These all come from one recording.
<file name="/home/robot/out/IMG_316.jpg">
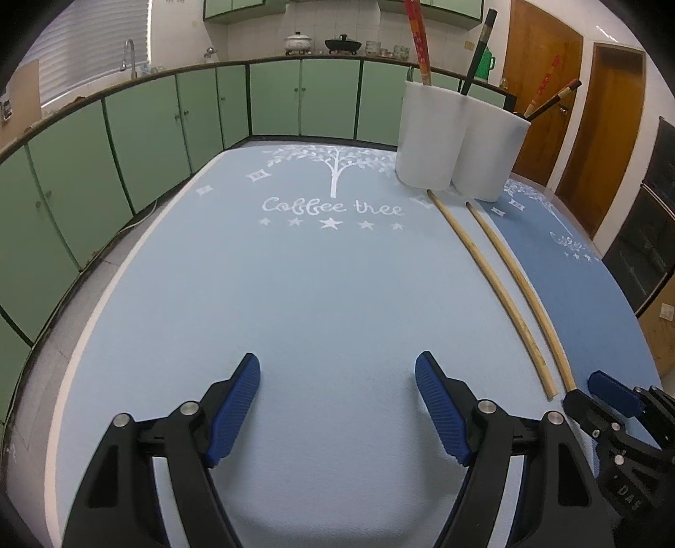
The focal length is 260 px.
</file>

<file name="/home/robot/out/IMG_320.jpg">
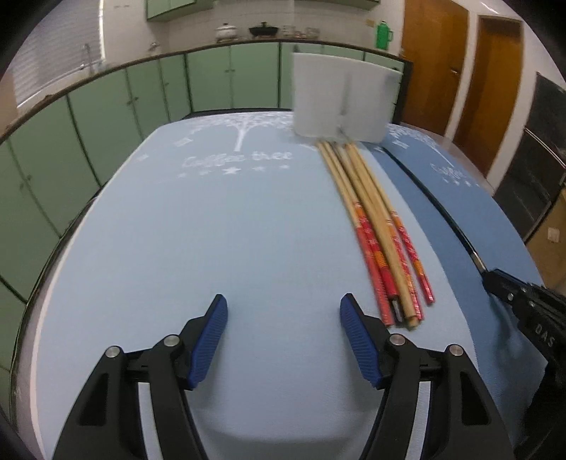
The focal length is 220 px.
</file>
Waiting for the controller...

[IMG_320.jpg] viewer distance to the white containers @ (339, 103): 24.6 cm
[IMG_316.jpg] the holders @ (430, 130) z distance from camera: 22.4 cm
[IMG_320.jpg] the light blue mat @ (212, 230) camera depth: 16.4 cm
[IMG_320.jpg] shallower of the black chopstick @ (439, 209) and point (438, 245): point (438, 245)
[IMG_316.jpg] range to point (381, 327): 14.8 cm
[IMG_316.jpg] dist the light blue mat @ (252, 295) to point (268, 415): 7.6 cm
